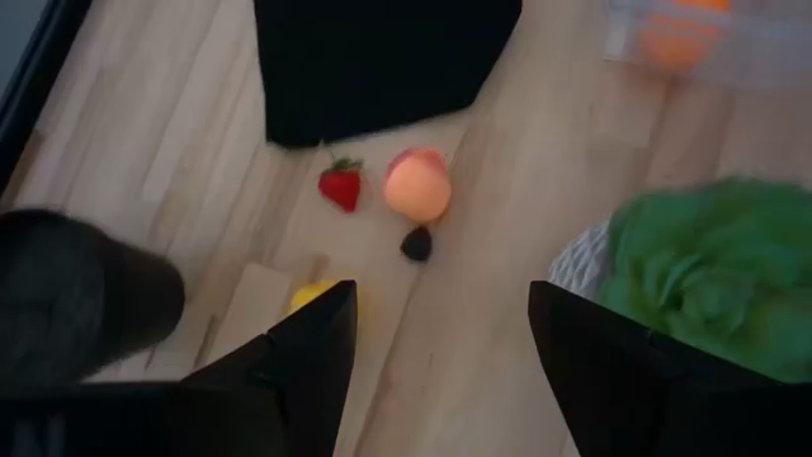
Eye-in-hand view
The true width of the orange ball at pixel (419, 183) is 4.5 centimetres.
